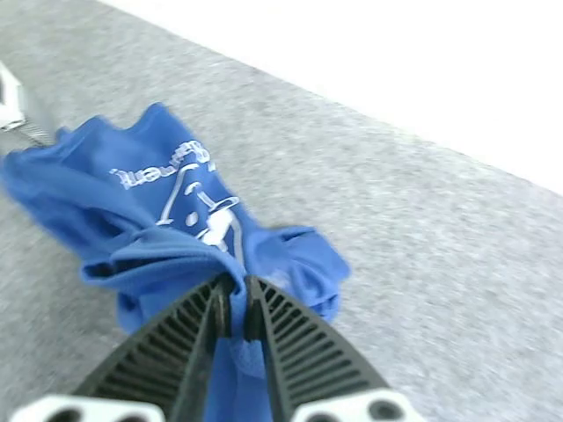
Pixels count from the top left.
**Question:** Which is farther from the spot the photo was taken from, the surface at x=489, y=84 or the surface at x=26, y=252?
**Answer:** The surface at x=489, y=84.

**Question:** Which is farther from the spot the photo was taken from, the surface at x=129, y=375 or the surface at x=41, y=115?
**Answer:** The surface at x=41, y=115.

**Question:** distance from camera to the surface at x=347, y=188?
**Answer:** Approx. 392 millimeters.

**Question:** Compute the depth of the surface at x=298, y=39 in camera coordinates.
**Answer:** Approx. 450 millimeters.

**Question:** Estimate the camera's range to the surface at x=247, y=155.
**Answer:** Approx. 399 millimeters.

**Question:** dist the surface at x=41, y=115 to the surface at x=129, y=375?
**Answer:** Approx. 397 millimeters.

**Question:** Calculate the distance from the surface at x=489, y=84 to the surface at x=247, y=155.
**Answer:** Approx. 252 millimeters.

